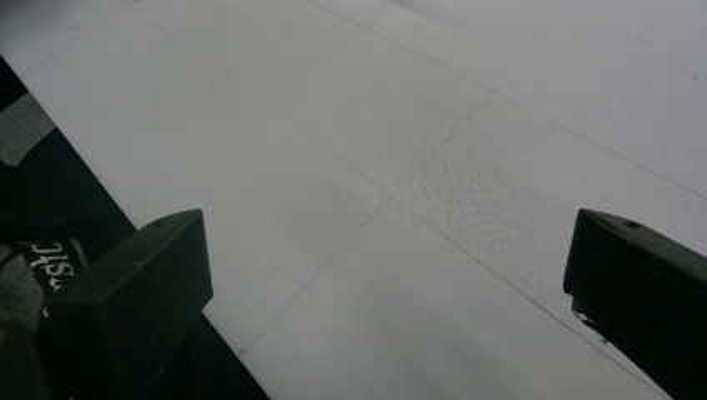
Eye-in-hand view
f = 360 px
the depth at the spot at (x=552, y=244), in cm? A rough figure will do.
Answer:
It's roughly 17 centimetres from the lens.
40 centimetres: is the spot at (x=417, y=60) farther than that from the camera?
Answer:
No.
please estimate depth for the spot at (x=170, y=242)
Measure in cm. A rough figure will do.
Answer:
That's 7 centimetres.
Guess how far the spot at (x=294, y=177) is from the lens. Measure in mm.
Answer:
The depth is 211 millimetres.
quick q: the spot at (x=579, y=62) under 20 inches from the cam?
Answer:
Yes.
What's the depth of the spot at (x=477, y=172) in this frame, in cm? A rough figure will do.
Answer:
19 centimetres or so.
